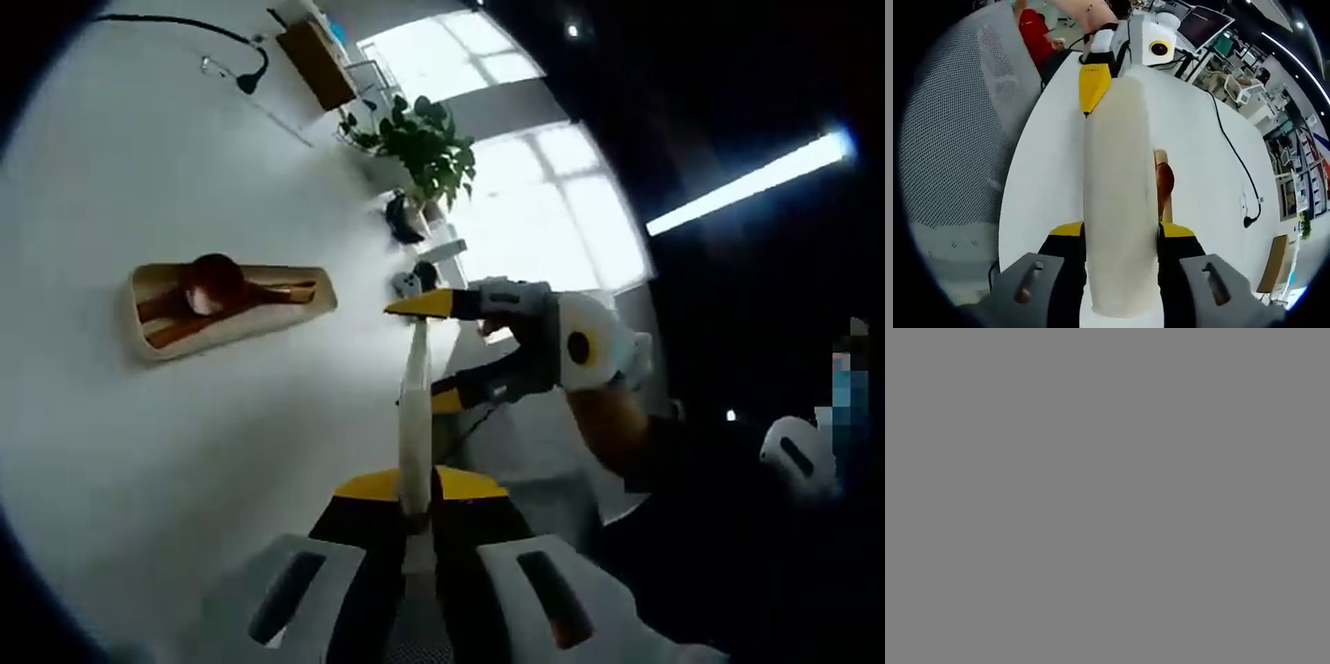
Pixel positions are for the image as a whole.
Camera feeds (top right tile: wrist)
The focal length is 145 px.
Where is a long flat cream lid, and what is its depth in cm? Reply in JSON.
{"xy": [1120, 205], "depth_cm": 9.4}
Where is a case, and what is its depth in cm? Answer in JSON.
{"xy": [1164, 184], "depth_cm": 23.0}
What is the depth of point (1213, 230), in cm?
24.8
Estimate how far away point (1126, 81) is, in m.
0.130
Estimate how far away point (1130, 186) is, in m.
0.098
